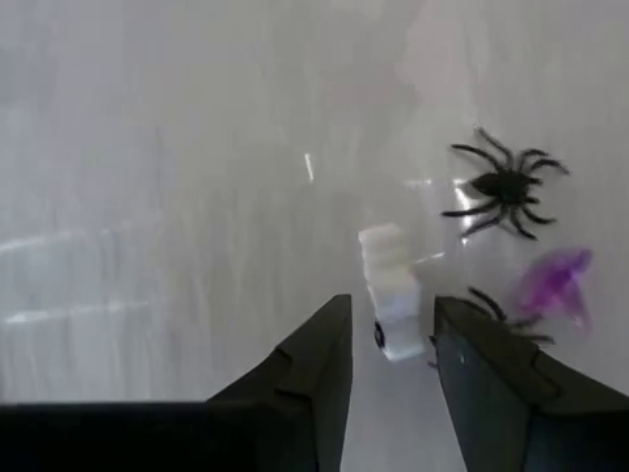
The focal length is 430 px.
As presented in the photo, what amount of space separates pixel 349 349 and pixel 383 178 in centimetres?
4.9

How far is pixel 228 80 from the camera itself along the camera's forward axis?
118mm

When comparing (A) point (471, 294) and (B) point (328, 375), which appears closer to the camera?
(B) point (328, 375)

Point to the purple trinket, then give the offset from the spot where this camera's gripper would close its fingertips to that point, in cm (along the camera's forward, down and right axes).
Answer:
(556, 285), offset (0.3, -0.7, 4.6)

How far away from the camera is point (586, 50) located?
11.0 cm

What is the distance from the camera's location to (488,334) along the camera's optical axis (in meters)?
0.079

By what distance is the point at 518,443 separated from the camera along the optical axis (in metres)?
0.060

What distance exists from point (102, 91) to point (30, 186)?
0.107 feet

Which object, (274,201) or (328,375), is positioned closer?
(328,375)

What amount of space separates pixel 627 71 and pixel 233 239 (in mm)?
118

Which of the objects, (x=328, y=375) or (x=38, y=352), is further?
(x=38, y=352)

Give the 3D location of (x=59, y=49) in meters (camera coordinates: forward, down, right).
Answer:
(0.121, -0.050, -0.068)

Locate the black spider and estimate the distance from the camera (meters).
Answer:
(505, 190), 0.111 meters

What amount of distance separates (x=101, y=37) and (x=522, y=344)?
0.129m

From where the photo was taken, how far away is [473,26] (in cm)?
11.2

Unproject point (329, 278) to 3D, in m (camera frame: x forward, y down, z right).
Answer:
(0.116, 0.012, 0.004)

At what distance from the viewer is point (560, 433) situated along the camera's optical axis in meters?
0.049

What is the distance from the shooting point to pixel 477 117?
0.369 feet

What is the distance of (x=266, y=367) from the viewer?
6.9 centimetres
